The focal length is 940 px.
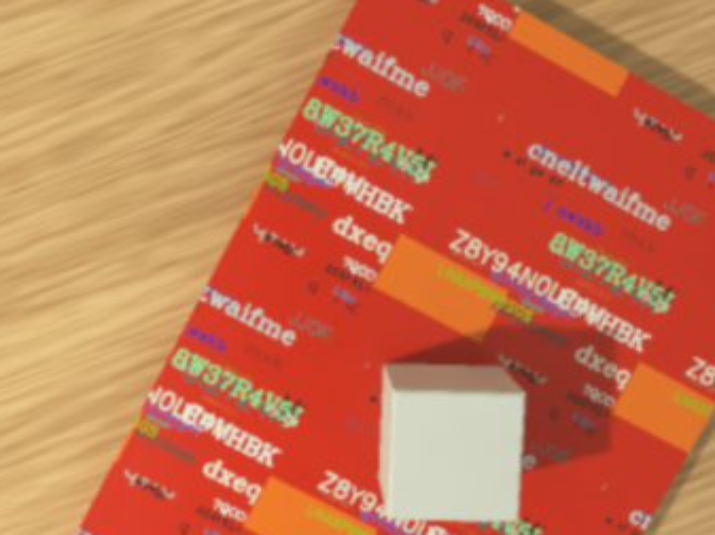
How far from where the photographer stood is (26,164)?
0.305 m

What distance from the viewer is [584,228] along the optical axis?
304mm

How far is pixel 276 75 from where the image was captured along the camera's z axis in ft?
1.005

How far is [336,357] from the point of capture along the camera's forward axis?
30.5 cm

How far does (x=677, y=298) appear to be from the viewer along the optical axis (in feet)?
1.010

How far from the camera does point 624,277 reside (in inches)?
12.06

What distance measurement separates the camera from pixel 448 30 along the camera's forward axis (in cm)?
29.6

